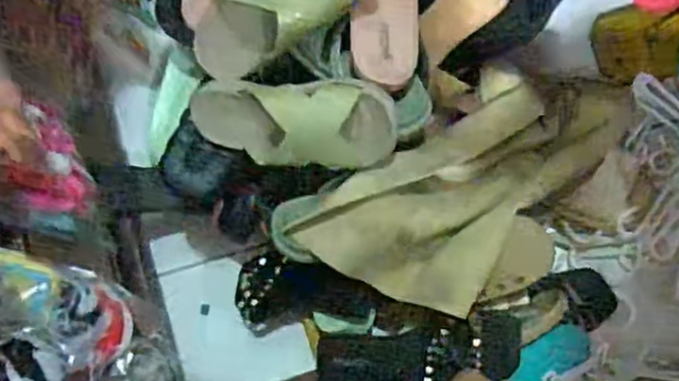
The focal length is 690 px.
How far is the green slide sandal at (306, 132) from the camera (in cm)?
68.0
